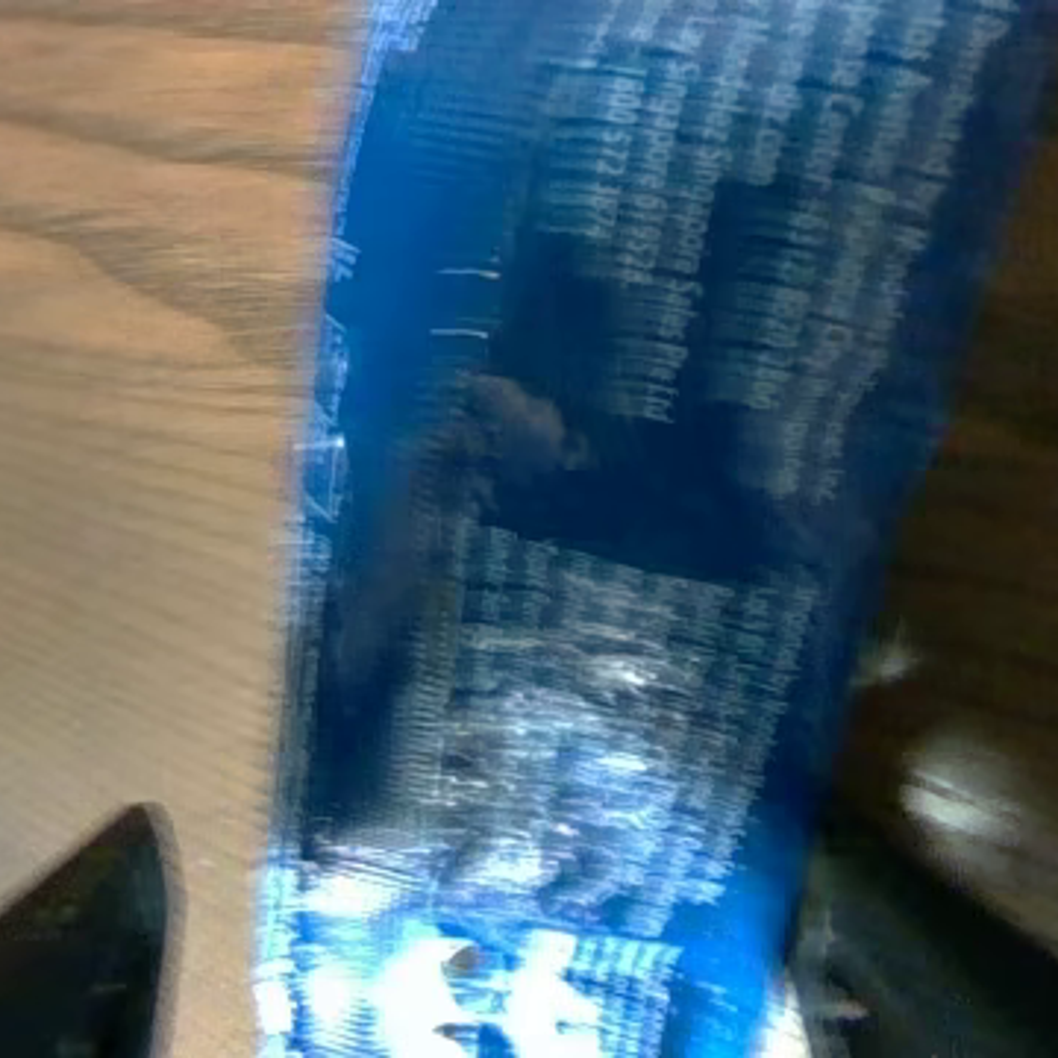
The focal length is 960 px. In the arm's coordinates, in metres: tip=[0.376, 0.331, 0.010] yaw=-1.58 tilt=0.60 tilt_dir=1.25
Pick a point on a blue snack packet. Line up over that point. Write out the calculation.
Blue snack packet: pixel (674, 189)
Where the gripper would land: (445, 875)
Gap right in the picture ≈ 0.020 m
Gap up in the picture ≈ 0.063 m
Picture right, in the arm's axes = (cos(yaw), sin(yaw)) = (cos(-1.58), sin(-1.58)) = (-0.009, -1.000)
Picture up, in the arm's axes = (-sin(yaw), cos(yaw)) = (1.000, -0.009)
Move = gap right × picture right + gap up × picture up = 0.020 × (-0.009, -1.000) + 0.063 × (1.000, -0.009) = (0.063, -0.021) m
New position = tip + move = (0.376, 0.331) + (0.063, -0.021) = (0.439, 0.310) m
Length of the move = √(0.063² + (-0.021)²) = 0.066 m
Already lined up (within 0.02 m)? 0.066 ≥ 0.02, so no
